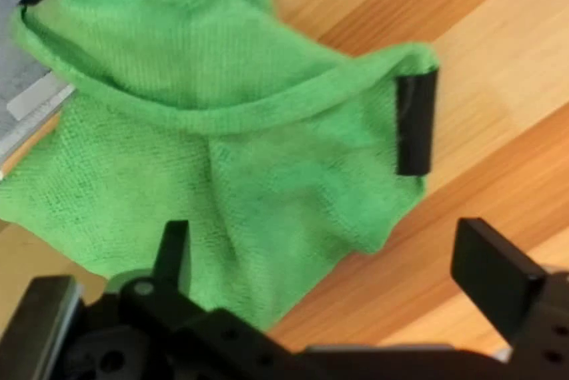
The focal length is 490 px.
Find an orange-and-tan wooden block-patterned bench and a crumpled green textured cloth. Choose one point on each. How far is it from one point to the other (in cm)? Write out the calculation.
Orange-and-tan wooden block-patterned bench: pixel (547, 109), depth ≈ 21.8 cm
Crumpled green textured cloth: pixel (214, 169), depth ≈ 20.6 cm
Difference across the image ≈ 15.0 cm
Depth difference = 21.8 - 20.6 = 1.2 cm
Straight-line distance = √(difference across the image² + depth difference²) = √(15.0² + 1.2²) = 15.0 cm
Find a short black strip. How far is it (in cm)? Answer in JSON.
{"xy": [416, 123], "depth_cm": 20.1}
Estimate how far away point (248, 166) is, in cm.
20.8
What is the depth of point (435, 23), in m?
0.20
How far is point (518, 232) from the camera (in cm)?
24.4
